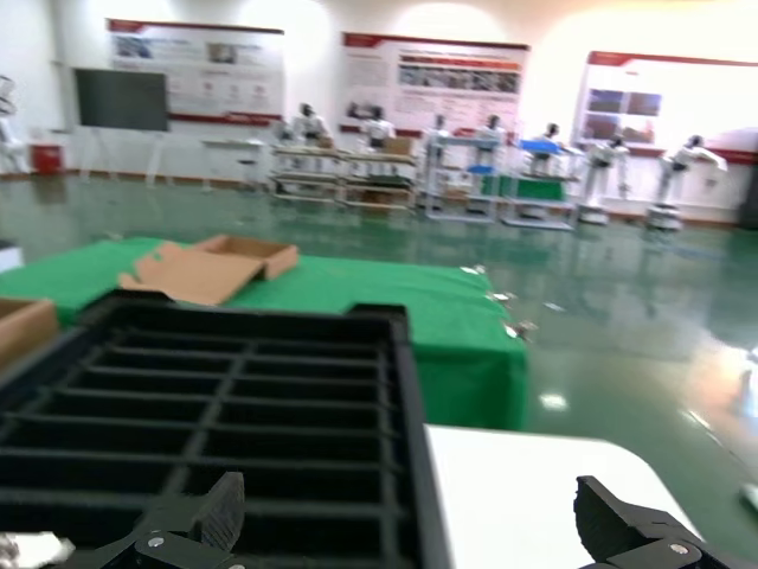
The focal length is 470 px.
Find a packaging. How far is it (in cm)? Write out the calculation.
Pixel: (277, 257)
Endpoints: (193, 247), (296, 264)
Apparent size = sqrt((296 - 193)^2 + (264 - 247)^2) = 104 px
True size ≈ 28.4 cm
Depth = focal length * true size / apparent size = 470 * 28.4 / 104 = 128.3 cm
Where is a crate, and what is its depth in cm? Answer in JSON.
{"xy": [159, 397], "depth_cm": 38.3}
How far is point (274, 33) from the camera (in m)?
6.489
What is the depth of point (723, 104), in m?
5.911
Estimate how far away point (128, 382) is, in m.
0.416
